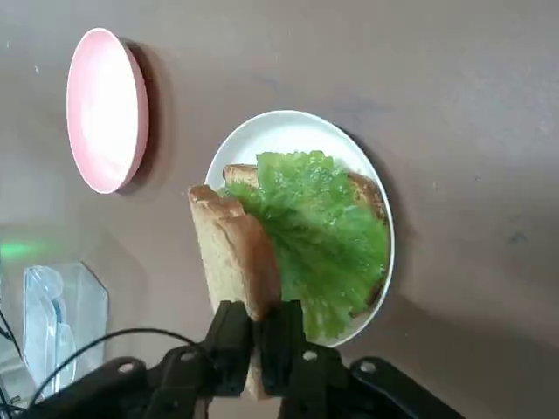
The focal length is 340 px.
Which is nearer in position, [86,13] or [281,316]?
[281,316]

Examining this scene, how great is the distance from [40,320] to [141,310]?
185mm

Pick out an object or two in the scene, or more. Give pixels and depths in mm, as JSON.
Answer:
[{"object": "small white plate", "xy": [263, 131], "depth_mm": 270}, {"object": "green lettuce leaf", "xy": [319, 227], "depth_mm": 218}, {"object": "toasted bread slice", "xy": [365, 187], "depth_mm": 214}]

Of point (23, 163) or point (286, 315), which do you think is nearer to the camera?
point (286, 315)

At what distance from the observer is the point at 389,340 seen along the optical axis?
0.769 ft

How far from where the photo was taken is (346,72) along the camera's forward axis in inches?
9.21

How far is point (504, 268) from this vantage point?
18.7 cm

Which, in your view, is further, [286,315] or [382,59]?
[382,59]

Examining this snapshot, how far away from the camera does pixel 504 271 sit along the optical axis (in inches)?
7.36

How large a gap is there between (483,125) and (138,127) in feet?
1.07

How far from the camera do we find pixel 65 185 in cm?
59.2

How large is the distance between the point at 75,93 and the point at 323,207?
437 millimetres

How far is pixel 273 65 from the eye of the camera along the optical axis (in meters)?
0.27

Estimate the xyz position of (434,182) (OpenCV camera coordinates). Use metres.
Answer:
(0.093, -0.019, 0.205)

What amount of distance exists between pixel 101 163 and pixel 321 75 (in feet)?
1.16

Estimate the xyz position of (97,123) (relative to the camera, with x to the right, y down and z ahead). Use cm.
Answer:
(-25.9, -12.6, 47.0)

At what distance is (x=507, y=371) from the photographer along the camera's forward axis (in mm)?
191

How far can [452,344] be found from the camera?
20.8 cm
